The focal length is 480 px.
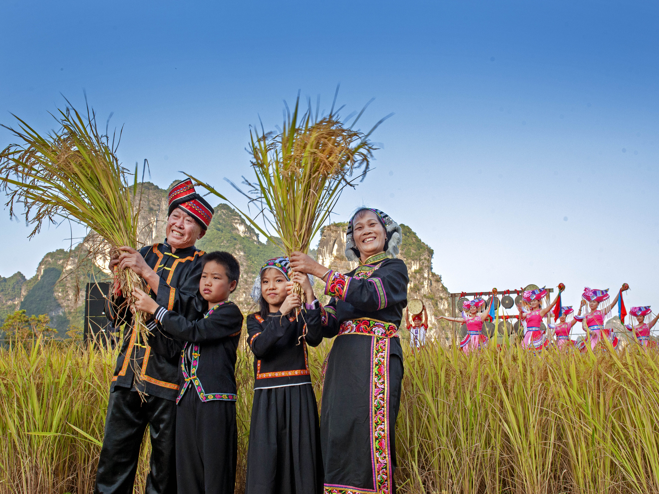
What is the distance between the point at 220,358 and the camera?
2652mm

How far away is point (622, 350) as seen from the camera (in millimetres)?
3806

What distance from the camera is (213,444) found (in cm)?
246

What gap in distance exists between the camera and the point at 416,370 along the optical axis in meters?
3.34

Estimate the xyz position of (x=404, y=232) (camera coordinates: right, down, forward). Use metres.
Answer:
(9.88, -1.97, 63.63)

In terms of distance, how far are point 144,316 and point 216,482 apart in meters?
0.96

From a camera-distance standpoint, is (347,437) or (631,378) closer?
(347,437)

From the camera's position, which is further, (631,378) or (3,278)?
(3,278)

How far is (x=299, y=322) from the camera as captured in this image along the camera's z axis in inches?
98.8

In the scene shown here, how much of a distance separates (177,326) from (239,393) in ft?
4.73

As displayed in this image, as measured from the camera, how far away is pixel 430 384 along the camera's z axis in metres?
3.19

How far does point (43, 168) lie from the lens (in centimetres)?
271

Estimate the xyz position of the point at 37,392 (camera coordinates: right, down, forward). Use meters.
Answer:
(-2.11, 1.05, 3.42)

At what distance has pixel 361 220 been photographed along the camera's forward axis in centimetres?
271

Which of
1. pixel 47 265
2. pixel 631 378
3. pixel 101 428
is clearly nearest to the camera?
pixel 631 378

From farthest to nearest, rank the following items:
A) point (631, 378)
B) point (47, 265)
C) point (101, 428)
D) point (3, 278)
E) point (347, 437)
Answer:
point (3, 278)
point (47, 265)
point (101, 428)
point (631, 378)
point (347, 437)

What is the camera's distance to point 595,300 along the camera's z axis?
32.9 feet

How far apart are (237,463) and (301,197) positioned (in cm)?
197

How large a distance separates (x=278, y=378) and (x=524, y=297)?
8.73m

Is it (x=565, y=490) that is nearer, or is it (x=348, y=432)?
(x=348, y=432)

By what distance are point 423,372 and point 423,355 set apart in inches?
4.4

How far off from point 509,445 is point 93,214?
112 inches

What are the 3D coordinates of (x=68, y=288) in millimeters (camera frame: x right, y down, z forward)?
(-19561, 3144, 35526)
